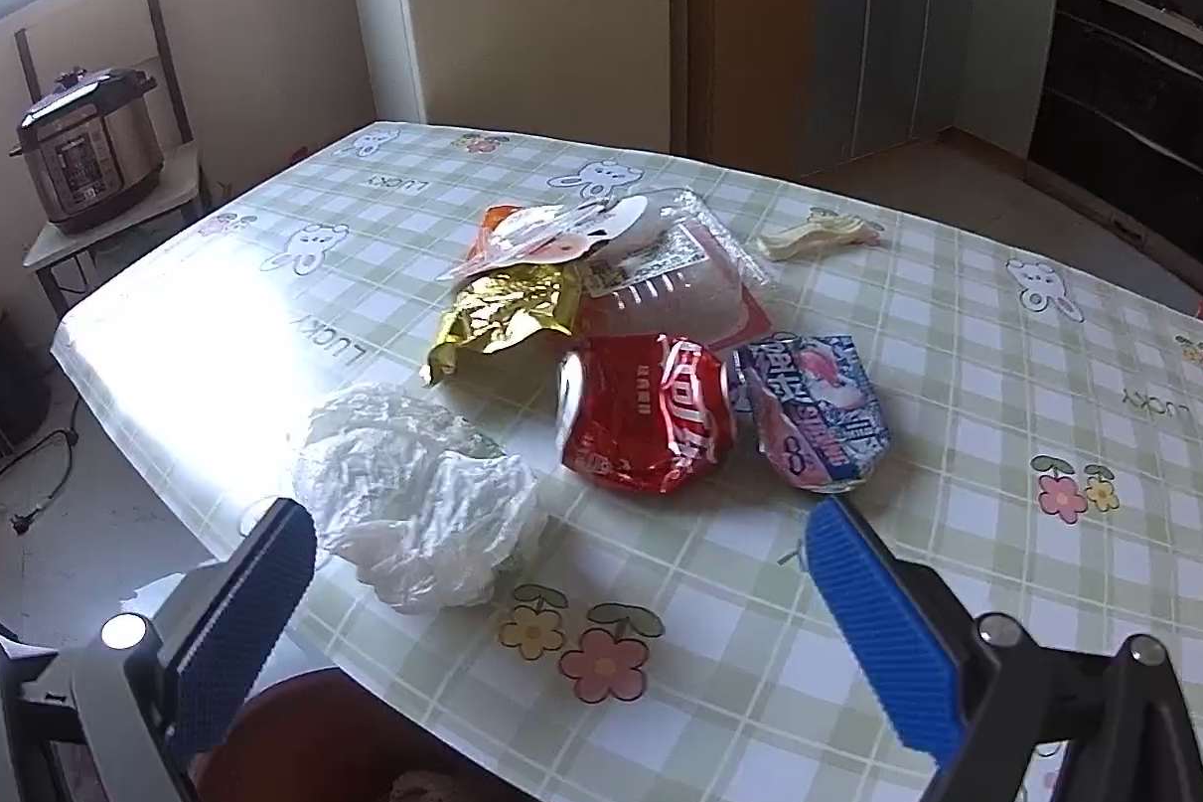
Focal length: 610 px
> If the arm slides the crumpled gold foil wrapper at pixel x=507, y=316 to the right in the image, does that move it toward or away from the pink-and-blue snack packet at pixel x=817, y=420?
toward
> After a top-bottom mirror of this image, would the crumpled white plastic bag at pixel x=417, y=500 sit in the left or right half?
left
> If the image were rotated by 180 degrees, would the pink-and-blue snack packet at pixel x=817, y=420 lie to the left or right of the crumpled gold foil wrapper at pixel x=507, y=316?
left
